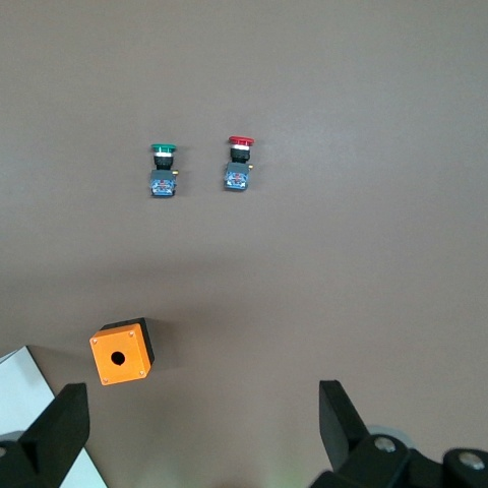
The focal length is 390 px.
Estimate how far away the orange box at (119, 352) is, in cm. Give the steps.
Actual size ≈ 8.7 cm
Edges: (94, 359), (151, 345)
Size in pixels = √((151 − 94)² + (359 − 345)²) = 59 px
Depth = focal length × actual size / size in pixels = 390 × 8.7 / 59 = 57.5 cm
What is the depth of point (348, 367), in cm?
65.6
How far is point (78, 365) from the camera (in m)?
0.667
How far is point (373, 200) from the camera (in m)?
0.617
